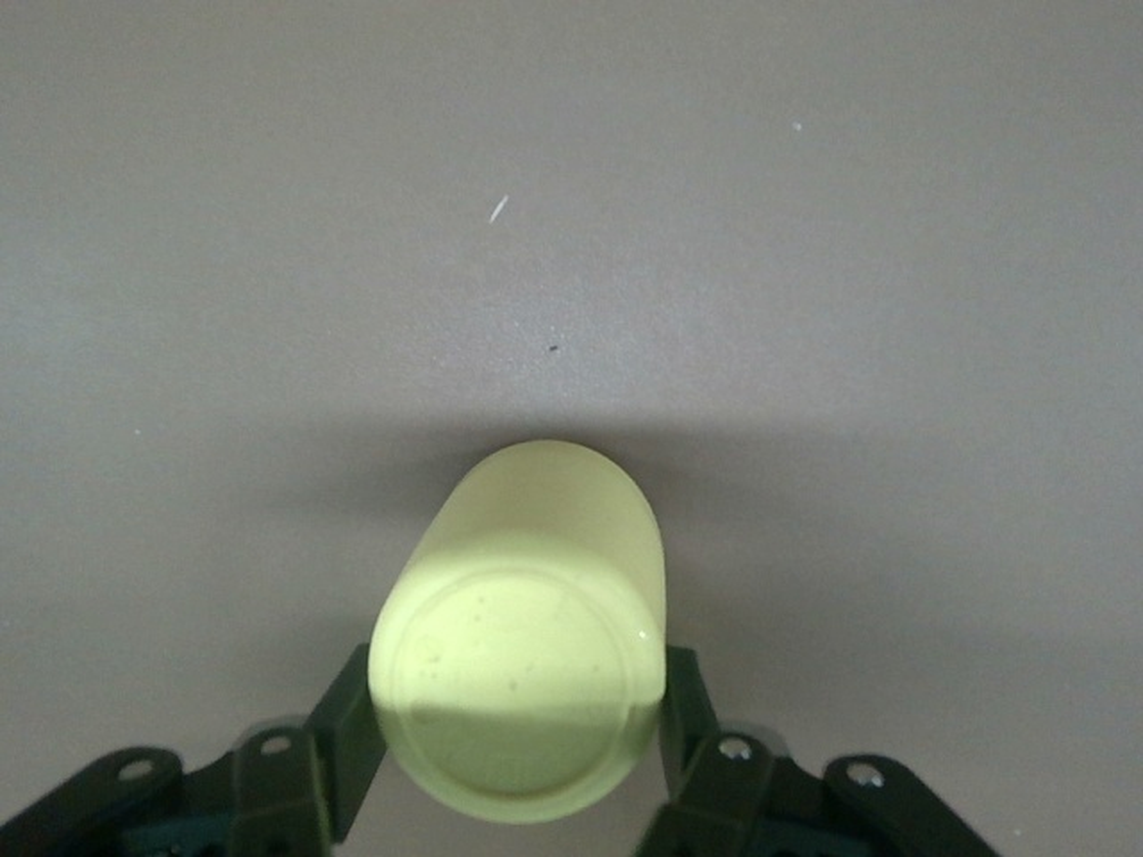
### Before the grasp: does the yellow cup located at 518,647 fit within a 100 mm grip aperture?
Yes.

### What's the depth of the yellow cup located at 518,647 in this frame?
~12.9 cm.

